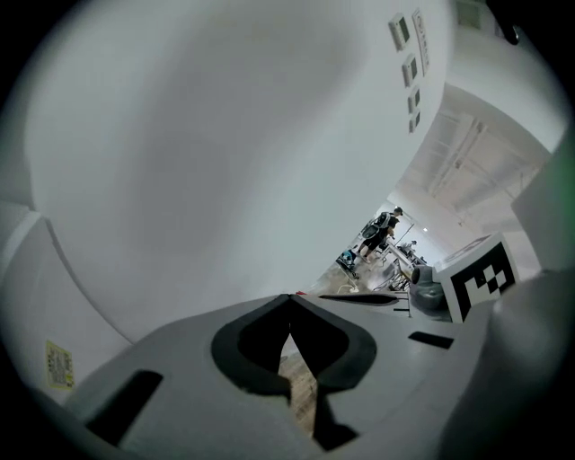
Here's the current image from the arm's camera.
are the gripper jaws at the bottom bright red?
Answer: No, they're black.
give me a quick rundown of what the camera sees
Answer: It's a wide fisheye view with dark corners, mostly filled by a big smooth white surface and a grey body with black gripper jaws at the bottom. Through a gap on the right there's a bright room with a person in dark clothes and some cluttered equipment. A white piece with a black-and-white marker sits at the right side.
Distance of the spot at pixel <403, 239> from the lens? A rough figure will do. Don't use digits.
Answer: One hundred seventy-three inches.
Please compute the straight-line distance between the spot at pixel <237, 293> and the point at <290, 302>. A rough figure will do. Don't use digits.
Answer: Sixteen inches.
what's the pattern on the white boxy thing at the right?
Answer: It has a black-and-white blocky pattern like a fiducial marker.
Please report the distance between the lens and the spot at pixel <307, 181>. A rough figure will do. Don't use digits.
Answer: Eleven inches.
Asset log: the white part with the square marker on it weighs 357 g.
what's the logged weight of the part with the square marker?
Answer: 357 g
